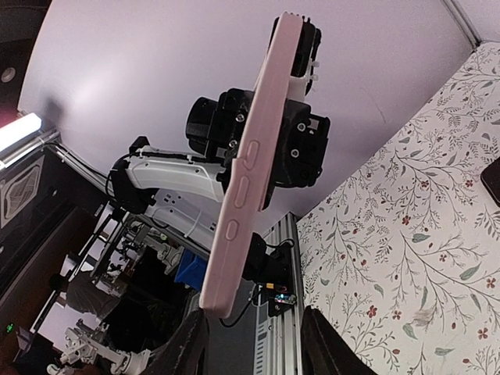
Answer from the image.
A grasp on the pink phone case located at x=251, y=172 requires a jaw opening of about 14 mm.
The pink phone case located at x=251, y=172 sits 98 mm from the camera.
